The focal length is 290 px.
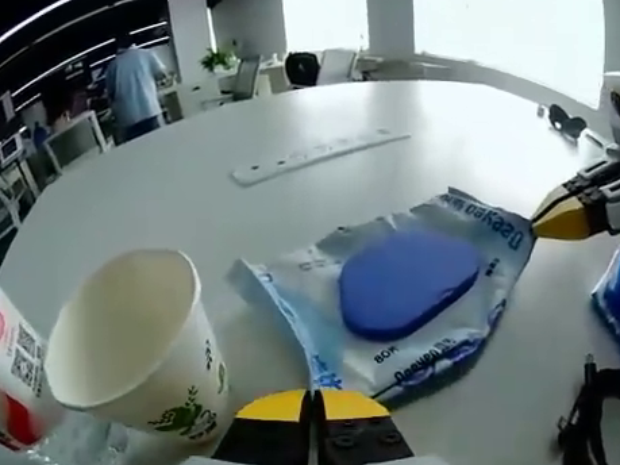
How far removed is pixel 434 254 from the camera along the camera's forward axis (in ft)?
0.624

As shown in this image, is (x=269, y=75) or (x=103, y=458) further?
(x=269, y=75)

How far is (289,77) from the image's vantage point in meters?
2.247

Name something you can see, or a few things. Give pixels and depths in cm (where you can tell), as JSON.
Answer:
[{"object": "clear packet", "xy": [409, 289]}, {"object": "white desk", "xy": [249, 207], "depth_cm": 28.7}]

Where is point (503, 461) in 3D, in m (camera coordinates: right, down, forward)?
(0.102, 0.111, 0.084)

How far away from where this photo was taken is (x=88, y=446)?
0.314 ft

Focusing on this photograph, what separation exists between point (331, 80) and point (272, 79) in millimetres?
1190

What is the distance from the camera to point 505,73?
1609 millimetres

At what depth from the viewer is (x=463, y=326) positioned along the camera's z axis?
0.486 ft

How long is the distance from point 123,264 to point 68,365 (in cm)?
5.1

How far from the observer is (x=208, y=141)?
0.499 metres

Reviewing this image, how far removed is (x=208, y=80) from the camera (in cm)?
249.6

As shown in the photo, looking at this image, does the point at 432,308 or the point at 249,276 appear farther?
the point at 249,276

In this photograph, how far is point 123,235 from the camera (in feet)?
0.895

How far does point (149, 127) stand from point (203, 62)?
5.031ft

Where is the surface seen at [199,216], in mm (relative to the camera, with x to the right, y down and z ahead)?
(-114, -18, 282)

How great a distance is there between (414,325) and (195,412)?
0.123m

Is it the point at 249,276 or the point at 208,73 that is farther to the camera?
the point at 208,73
